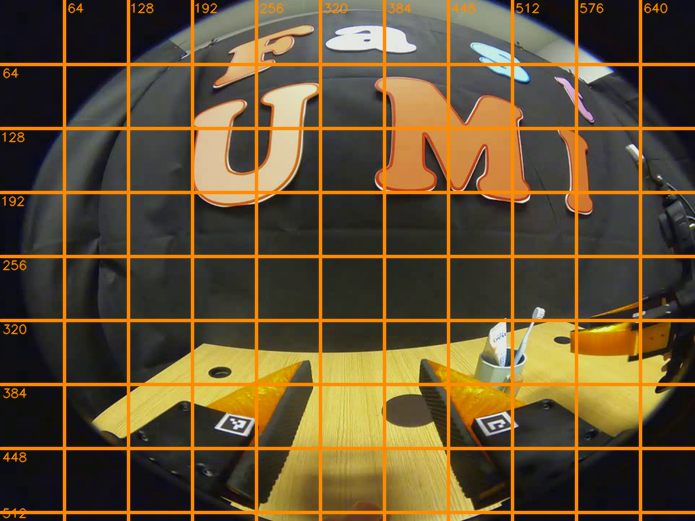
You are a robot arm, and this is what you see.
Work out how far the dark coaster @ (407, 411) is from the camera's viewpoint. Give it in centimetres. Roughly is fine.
33

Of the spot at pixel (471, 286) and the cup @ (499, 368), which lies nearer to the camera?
cup @ (499, 368)

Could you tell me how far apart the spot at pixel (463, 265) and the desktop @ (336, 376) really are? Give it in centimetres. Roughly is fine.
41

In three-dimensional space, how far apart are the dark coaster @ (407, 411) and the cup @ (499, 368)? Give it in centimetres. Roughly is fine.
19

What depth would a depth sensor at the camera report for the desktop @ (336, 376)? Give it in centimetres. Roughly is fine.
47

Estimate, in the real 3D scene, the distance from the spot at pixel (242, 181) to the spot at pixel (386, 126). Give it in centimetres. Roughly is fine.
32

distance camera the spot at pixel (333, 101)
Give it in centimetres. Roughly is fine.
39

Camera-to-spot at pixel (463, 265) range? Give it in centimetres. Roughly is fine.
48

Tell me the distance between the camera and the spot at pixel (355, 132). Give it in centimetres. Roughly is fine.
40

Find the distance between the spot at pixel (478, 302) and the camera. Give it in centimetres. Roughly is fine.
51

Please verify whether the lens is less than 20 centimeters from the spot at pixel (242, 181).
nope

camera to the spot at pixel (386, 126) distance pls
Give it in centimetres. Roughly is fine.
40

